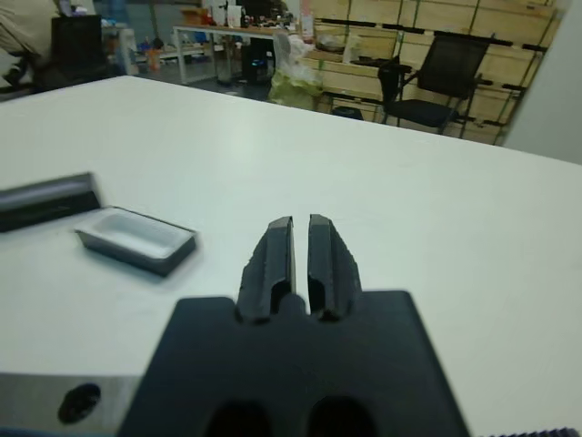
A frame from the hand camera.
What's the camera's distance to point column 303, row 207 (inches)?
13.7

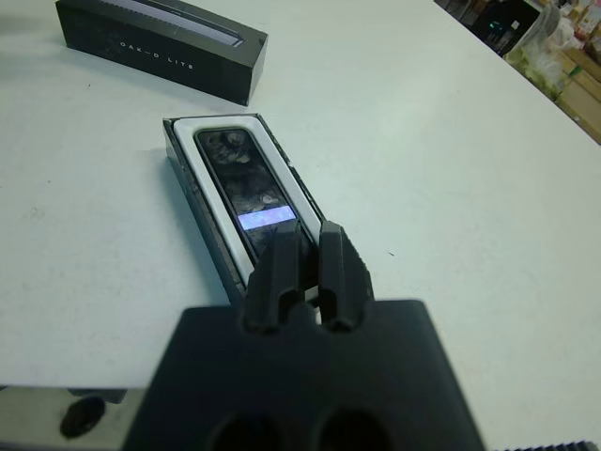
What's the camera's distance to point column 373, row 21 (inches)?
14.4

